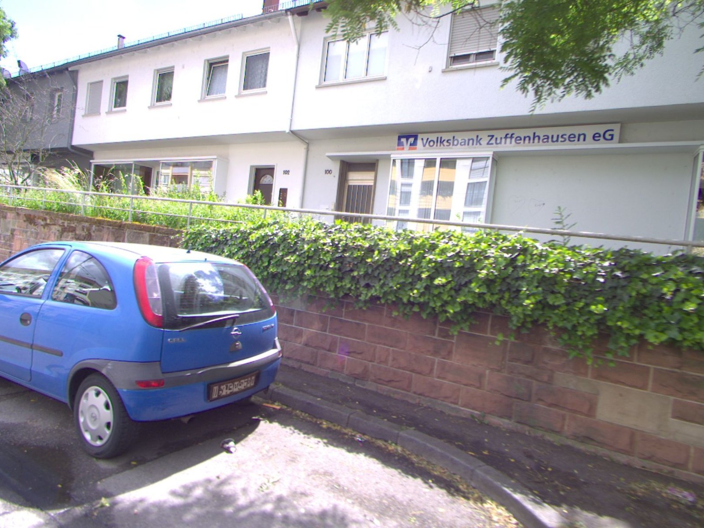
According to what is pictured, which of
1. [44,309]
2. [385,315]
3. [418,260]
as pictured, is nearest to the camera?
[44,309]

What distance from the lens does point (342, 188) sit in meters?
12.4

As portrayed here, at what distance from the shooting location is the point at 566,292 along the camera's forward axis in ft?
11.8

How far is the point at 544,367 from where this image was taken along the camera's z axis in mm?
3869

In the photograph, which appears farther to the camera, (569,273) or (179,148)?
(179,148)

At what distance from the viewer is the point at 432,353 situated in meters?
4.38

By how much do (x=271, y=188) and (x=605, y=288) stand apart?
1171cm

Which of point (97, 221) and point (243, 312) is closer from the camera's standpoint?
point (243, 312)

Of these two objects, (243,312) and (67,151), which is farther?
(67,151)

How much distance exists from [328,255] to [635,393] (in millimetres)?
3095

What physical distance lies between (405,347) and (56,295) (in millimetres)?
3147

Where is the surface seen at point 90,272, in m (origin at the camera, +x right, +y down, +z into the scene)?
(-2.15, 0.07, 3.57)

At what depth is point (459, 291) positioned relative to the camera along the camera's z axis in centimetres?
408

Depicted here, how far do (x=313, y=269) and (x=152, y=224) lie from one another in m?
4.11

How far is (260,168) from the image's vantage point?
1411cm

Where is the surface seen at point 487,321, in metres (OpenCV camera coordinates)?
(1.29, 0.53, 4.13)

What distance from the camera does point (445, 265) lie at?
4176mm

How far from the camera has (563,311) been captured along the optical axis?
143 inches

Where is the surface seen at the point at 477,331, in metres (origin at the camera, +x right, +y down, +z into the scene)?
(1.20, 0.63, 4.16)

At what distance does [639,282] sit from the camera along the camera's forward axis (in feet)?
11.1

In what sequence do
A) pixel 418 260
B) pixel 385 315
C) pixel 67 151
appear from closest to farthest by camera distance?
pixel 418 260 → pixel 385 315 → pixel 67 151

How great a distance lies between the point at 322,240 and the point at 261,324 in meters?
1.58

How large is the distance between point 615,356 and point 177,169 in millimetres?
15599
